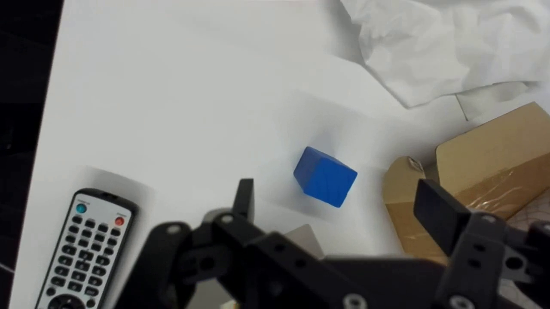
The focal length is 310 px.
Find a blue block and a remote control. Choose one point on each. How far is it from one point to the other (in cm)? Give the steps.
Blue block: pixel (330, 179), depth ≈ 22.0 cm
Remote control: pixel (86, 257), depth ≈ 24.9 cm
Gap in the image plane ≈ 19.8 cm
Depth gap = 24.9 - 22.0 = 2.9 cm
Straight-line distance = sqrt(gap in the image plane^2 + depth gap^2) = sqrt(19.8^2 + 2.9^2) = 20.0 cm
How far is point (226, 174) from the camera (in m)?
0.271
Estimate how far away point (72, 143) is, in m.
0.255
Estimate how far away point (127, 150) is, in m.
0.260
